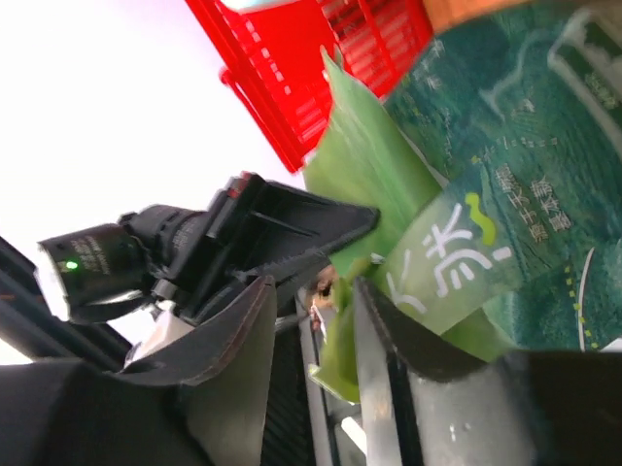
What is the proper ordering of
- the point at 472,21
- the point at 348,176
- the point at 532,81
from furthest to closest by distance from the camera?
the point at 348,176
the point at 472,21
the point at 532,81

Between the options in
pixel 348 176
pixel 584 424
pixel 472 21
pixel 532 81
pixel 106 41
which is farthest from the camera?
pixel 106 41

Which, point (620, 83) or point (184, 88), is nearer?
point (620, 83)

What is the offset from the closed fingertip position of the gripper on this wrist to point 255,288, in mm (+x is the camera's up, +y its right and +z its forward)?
(-2, -14, -9)

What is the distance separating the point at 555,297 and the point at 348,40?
0.43m

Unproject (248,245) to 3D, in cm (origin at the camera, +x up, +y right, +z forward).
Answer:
(-0.8, -3.9, 26.3)

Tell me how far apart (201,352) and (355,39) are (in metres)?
0.49

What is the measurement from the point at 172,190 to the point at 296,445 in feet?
8.97

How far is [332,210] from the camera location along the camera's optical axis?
24.6 centimetres

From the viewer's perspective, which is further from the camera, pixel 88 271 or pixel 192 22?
pixel 192 22

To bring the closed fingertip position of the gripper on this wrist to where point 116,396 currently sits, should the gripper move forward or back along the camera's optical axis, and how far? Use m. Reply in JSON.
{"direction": "back", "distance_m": 0.103}

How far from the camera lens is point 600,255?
0.434ft

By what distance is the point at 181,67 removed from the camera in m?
0.81

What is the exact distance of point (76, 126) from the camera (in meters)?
0.83

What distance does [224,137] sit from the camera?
2.909 feet

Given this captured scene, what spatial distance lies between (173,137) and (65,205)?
0.944 feet

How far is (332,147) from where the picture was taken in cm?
26.3

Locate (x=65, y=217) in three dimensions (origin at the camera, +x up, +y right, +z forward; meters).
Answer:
(0.033, -0.542, 0.921)

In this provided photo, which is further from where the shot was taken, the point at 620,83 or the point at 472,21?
the point at 472,21

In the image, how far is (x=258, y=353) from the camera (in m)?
0.11

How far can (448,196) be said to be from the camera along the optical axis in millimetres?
168

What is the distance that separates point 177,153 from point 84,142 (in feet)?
0.60

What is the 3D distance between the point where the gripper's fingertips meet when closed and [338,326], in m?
0.03

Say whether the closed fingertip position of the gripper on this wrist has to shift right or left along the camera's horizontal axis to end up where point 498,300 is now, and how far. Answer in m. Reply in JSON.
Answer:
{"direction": "right", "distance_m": 0.071}

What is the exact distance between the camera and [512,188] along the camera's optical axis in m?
0.14

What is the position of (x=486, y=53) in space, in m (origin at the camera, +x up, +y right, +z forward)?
(0.087, 0.085, 0.199)

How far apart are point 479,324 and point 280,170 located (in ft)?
2.66
